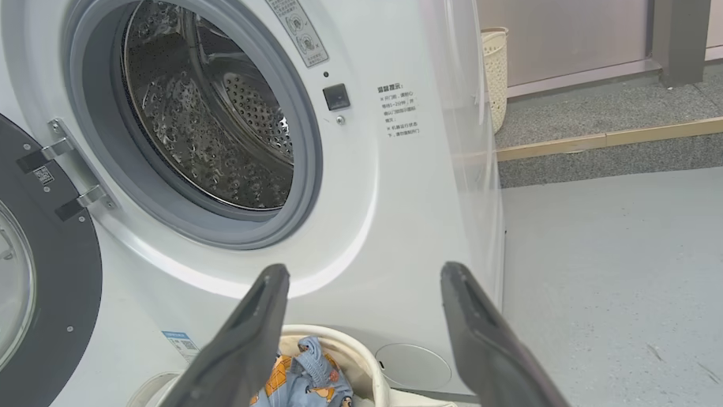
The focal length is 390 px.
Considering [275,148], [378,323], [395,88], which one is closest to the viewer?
[395,88]

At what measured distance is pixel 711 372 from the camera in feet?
1.69

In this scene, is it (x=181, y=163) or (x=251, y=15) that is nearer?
(x=251, y=15)

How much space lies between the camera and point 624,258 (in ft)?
2.42

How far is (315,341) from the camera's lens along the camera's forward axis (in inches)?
19.33

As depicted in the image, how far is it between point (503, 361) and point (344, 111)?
0.34 meters

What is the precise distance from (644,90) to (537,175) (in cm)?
39.1

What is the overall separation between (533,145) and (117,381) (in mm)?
1130

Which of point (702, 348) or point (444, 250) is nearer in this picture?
point (444, 250)

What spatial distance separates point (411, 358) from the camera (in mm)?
540

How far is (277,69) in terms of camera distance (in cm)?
37.7

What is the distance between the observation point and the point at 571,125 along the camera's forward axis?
1010mm

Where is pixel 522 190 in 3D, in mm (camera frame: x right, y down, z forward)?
(423, -34, 1028)

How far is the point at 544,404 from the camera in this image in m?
0.06

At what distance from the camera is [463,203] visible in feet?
1.30

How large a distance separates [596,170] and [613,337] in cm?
50.7

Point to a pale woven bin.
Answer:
(493, 69)

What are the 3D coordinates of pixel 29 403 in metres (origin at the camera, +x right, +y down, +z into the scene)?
(-0.419, 0.252, 0.467)
